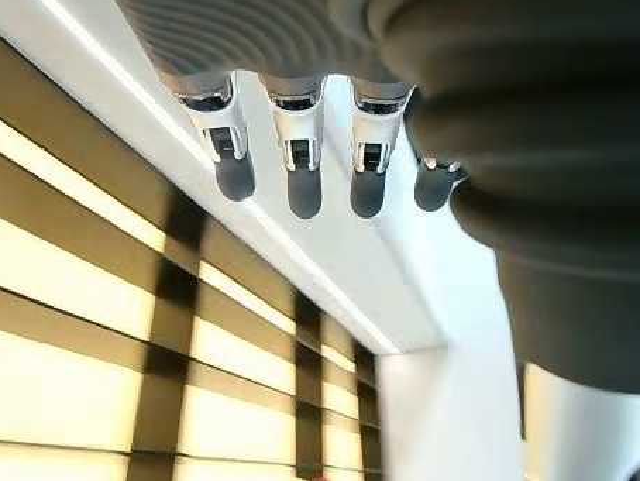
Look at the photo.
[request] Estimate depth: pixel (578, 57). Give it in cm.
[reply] approximately 6 cm
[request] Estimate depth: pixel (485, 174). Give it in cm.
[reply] approximately 7 cm
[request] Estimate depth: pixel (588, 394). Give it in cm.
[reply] approximately 10 cm
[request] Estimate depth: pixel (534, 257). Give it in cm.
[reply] approximately 8 cm
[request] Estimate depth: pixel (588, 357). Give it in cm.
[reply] approximately 9 cm
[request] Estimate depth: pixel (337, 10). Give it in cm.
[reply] approximately 7 cm
